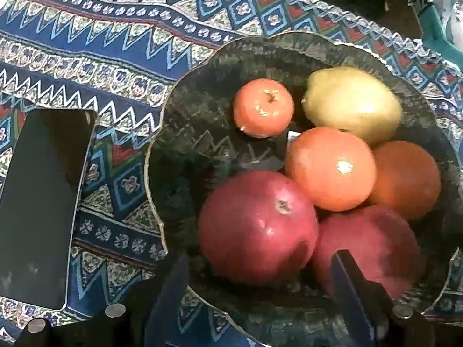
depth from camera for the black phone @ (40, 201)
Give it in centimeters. 17 centimeters.
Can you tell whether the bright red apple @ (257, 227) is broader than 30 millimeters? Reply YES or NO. YES.
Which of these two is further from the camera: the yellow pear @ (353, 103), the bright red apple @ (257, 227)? The yellow pear.
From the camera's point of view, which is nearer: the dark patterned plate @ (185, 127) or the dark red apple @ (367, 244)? The dark red apple.
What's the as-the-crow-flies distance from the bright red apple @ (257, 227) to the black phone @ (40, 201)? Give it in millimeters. 164 millimeters.
